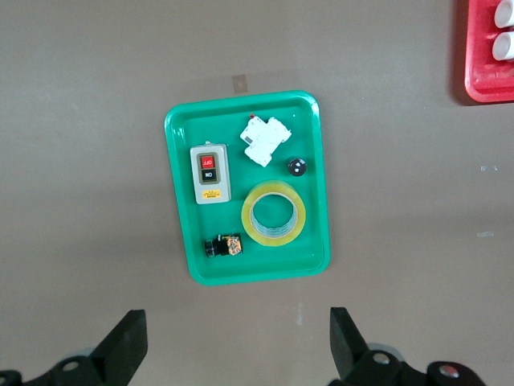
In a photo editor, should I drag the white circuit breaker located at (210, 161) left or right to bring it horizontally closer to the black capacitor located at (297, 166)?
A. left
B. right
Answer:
B. right
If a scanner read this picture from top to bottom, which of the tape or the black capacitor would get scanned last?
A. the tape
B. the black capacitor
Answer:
A. the tape
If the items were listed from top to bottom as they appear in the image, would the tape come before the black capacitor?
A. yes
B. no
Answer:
B. no
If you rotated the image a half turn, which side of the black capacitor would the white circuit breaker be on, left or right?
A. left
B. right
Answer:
B. right
